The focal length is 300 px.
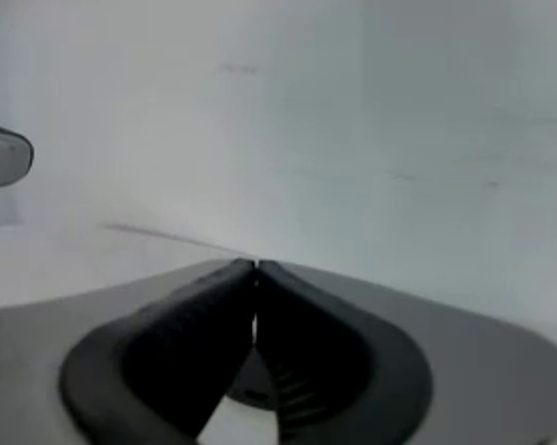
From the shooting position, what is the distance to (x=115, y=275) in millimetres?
454

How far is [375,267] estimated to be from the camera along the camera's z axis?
1.499 feet

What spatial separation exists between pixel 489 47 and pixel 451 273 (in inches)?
11.85

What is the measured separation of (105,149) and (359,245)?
556 millimetres

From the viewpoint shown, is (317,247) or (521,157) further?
(317,247)

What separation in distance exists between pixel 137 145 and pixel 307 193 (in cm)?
35.6

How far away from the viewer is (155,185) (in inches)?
22.50

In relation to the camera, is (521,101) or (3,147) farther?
(521,101)

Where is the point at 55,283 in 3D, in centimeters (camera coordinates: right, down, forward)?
(-32.8, 11.4, 41.0)

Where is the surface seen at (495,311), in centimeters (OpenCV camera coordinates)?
(30.8, 14.7, 41.2)

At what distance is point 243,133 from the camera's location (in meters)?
0.451

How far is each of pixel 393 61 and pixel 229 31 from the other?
25.1 centimetres

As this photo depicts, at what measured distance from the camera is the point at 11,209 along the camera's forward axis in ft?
3.283

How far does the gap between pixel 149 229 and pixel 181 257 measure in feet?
0.505

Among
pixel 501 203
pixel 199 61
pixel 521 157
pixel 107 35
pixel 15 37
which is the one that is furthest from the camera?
pixel 15 37

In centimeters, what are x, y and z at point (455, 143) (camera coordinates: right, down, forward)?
(22.4, -8.6, 34.7)

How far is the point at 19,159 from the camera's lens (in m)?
0.119

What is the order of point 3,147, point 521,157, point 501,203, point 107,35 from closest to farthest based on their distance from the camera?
1. point 3,147
2. point 521,157
3. point 501,203
4. point 107,35

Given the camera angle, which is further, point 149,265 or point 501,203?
point 149,265

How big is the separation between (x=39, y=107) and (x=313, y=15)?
0.829 meters

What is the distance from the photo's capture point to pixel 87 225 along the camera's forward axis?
73.9cm

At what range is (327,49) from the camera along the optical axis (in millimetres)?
353

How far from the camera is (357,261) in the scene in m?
0.464
